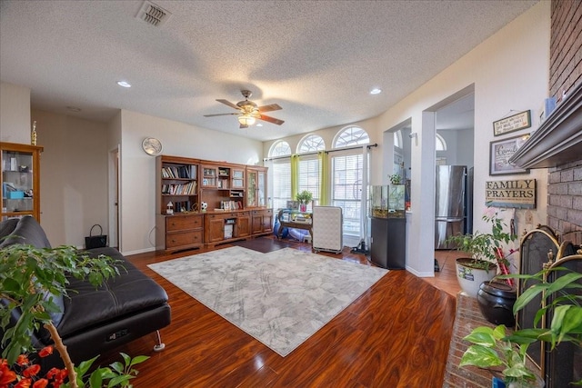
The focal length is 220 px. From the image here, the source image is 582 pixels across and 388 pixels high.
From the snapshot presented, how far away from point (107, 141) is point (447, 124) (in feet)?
25.0

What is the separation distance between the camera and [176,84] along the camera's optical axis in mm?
3172

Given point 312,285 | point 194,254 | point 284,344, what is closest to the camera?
point 284,344

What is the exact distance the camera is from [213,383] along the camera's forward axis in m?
1.46

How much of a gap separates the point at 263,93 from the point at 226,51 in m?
1.09

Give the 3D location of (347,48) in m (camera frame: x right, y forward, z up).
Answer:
(0.60, 2.37, 1.54)

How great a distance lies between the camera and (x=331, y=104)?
3.95m

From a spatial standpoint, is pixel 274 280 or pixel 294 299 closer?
pixel 294 299

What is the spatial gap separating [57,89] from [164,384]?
169 inches

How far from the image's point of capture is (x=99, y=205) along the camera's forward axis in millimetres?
4867

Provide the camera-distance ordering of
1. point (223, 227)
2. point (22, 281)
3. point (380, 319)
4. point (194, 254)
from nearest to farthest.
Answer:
1. point (22, 281)
2. point (380, 319)
3. point (194, 254)
4. point (223, 227)

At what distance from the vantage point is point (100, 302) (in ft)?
5.04

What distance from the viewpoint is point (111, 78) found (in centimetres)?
302

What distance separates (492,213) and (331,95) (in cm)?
260

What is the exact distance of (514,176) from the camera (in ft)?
6.48

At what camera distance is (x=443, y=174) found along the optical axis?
4.88 meters

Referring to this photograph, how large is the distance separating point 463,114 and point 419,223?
2.77m

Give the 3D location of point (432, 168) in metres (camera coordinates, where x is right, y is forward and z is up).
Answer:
(2.04, 3.23, 0.37)

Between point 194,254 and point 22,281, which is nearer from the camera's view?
point 22,281

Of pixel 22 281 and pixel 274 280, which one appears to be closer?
pixel 22 281

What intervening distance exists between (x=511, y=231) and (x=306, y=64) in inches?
106

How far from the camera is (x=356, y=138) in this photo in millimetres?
5078

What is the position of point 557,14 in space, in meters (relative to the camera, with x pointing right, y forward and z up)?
(1.89, 1.58, 1.27)
